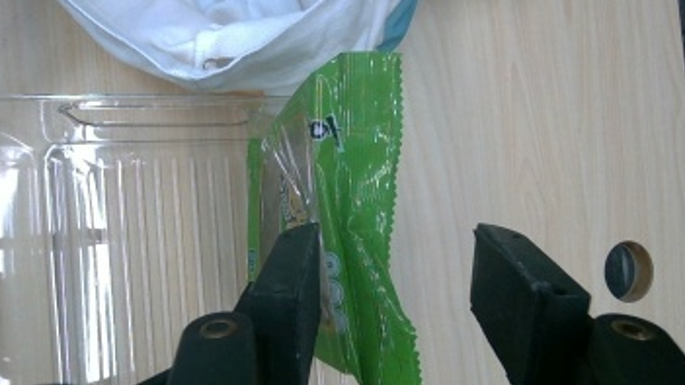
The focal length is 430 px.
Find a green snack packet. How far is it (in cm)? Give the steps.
Location: (324, 155)
Endpoints: (318, 71), (338, 367)
Apparent span = √((338 - 318)² + (367 - 71)²) = 297 px
Real span ≈ 10.4 cm
Distance = focal length × real span / apparent span = 430 × 10.4 / 297 = 15.1 cm
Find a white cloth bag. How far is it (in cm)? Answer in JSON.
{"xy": [213, 42], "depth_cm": 19.9}
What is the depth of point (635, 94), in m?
0.349
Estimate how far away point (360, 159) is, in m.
0.144
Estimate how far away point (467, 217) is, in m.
0.308
